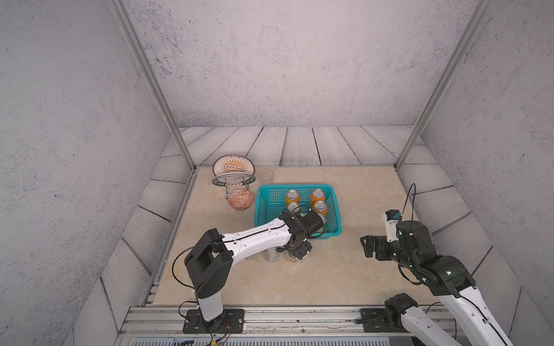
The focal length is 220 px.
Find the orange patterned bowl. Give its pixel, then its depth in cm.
(240, 199), 107.5 cm
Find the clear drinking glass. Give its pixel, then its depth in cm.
(265, 175), 113.5 cm
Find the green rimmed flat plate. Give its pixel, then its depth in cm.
(230, 179), 100.9 cm
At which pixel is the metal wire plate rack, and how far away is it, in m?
(225, 181), 1.021 m
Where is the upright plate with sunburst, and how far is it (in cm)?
(229, 163), 103.1 cm
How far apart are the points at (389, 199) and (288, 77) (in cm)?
75.3
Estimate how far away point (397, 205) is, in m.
1.064
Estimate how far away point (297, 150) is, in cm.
118.6
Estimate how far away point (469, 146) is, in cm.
80.1
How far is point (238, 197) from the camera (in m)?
1.070
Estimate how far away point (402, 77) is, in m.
0.901
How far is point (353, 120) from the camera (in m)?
1.048
